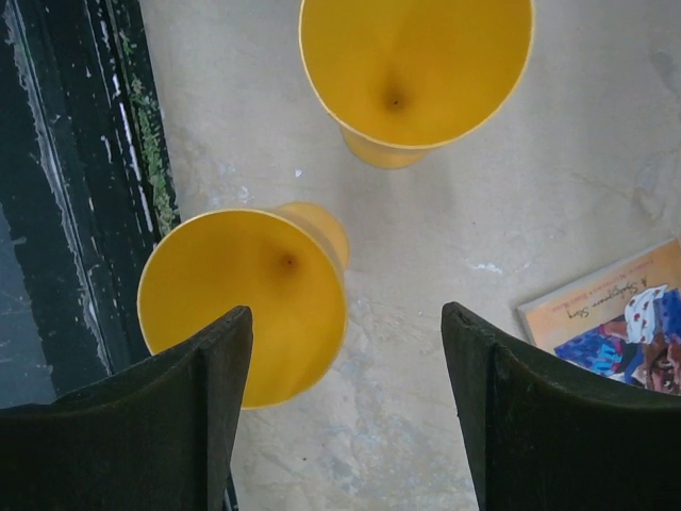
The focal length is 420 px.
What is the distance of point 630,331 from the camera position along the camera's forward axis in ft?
1.058

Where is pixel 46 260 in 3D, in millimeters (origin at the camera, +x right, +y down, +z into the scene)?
(-239, -1, 327)

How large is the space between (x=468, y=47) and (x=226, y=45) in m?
0.202

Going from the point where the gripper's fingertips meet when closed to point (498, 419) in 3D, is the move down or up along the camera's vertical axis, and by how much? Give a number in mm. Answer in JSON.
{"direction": "down", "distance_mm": 19}

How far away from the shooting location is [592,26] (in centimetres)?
29.5

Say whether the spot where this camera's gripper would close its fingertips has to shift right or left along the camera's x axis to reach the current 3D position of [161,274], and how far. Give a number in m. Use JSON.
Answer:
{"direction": "left", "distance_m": 0.077}

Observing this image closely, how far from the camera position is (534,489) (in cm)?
7.6

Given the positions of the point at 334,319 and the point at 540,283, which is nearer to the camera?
the point at 334,319

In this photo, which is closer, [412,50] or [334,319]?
[334,319]

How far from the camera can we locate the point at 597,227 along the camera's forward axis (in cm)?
31.8

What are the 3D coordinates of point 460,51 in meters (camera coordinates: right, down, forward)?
(0.051, -0.094, 0.186)

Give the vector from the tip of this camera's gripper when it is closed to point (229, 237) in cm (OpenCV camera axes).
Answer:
(-5.7, -2.7, 5.7)

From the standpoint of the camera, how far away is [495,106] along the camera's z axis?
0.153 meters

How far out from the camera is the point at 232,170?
12.64 inches

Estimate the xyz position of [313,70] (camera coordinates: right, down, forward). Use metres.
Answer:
(-0.013, -0.072, 0.158)

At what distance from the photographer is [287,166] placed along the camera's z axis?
319 mm

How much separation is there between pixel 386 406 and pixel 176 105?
0.953ft

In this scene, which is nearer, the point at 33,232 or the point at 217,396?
the point at 217,396

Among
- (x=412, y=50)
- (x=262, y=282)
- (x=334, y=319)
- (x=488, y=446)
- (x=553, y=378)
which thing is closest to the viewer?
(x=553, y=378)

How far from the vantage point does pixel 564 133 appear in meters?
0.308

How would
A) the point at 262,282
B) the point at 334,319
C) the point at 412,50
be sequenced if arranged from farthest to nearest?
the point at 262,282, the point at 412,50, the point at 334,319

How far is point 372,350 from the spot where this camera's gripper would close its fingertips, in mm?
200

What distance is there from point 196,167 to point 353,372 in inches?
8.07

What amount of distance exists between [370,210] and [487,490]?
9.57 inches

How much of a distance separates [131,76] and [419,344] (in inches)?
11.94

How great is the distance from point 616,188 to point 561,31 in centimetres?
12.2

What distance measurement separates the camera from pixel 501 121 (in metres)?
0.308
